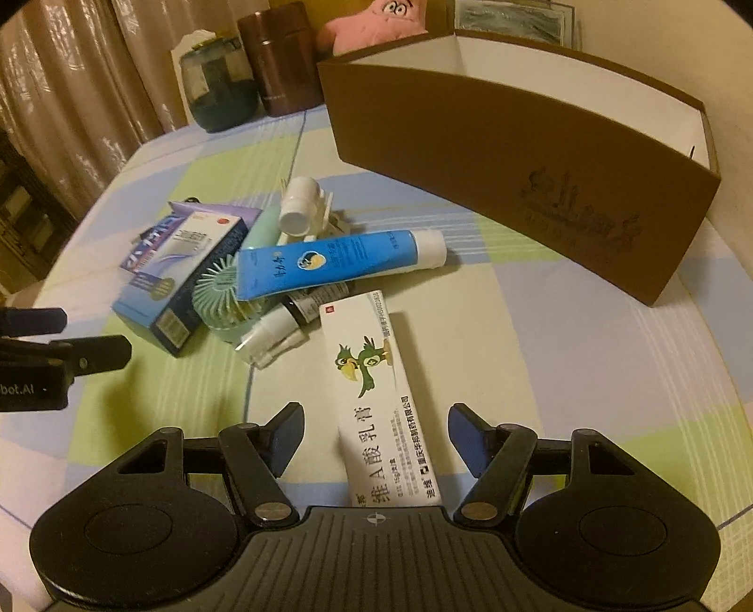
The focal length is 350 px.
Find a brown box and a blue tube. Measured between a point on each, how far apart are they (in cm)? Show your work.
Brown box: pixel (573, 149), depth ≈ 17.1 cm
Blue tube: pixel (268, 270), depth ≈ 22.0 cm
Offset in the image plane ≈ 20.4 cm
Depth offset = 22.0 - 17.1 = 4.9 cm
Straight-line distance = sqrt(offset in the image plane^2 + depth offset^2) = sqrt(20.4^2 + 4.9^2) = 21.0 cm
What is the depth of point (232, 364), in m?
0.227
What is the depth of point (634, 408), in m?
0.166
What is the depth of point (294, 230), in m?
0.244
